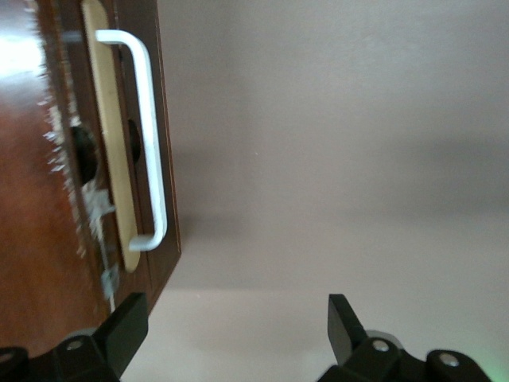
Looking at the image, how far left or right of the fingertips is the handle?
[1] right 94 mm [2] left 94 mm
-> 2
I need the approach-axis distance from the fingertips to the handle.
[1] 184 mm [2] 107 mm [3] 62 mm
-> 3
